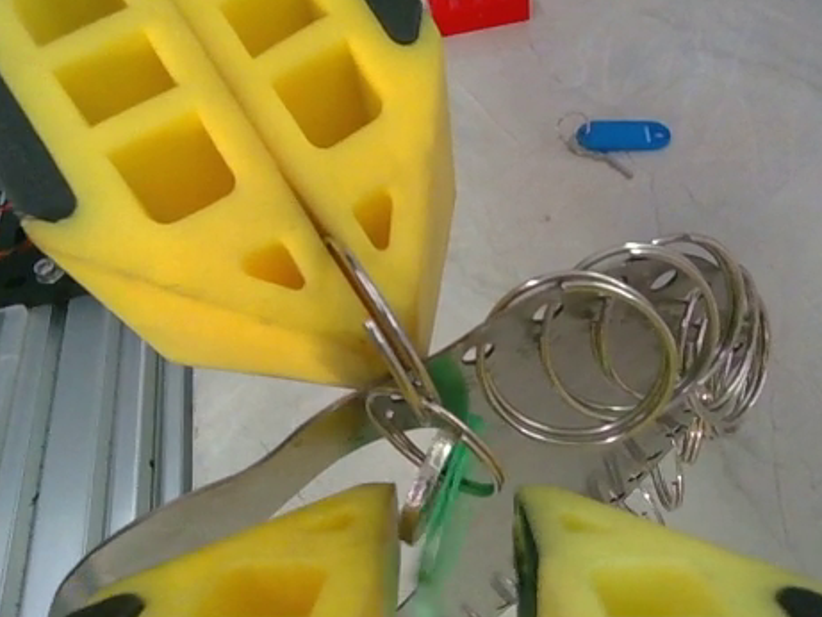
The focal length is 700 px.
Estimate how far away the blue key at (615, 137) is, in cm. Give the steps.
Actual span ~ 5.0 cm
Opposite edges: (575, 137), (671, 137)
Span in pixels = 671 - 575 = 96 px
Distance = focal length * actual span / span in pixels = 700 * 5.0 / 96 = 36.5 cm
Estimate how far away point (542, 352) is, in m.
0.091
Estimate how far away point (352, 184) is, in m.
0.076
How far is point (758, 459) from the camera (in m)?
0.257
